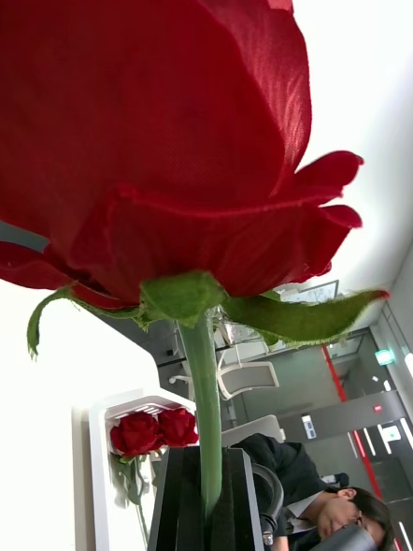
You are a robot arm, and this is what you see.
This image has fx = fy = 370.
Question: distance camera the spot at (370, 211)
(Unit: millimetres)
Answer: 3141 millimetres.

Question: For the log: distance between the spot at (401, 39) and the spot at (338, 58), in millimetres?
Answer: 335 millimetres.

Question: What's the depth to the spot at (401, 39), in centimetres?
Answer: 188.0 centimetres.

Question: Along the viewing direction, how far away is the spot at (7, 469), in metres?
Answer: 0.398 metres.

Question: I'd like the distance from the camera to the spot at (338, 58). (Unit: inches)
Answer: 74.6 inches.

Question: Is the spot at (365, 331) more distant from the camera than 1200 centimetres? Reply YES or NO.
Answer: NO.

